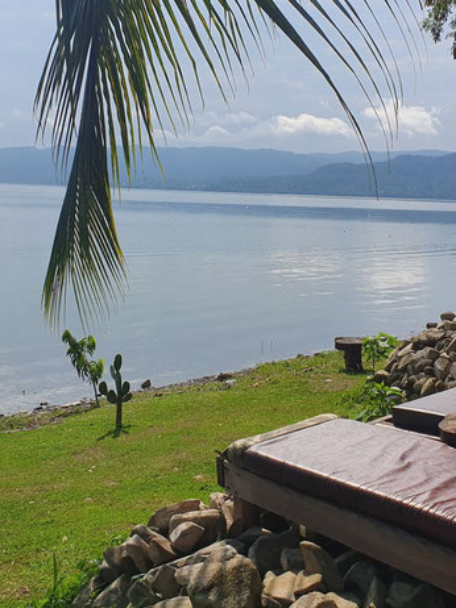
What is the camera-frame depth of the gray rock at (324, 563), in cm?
316.6
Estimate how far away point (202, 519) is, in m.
3.85
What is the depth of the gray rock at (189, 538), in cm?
375.8
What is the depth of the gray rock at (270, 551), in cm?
349.4
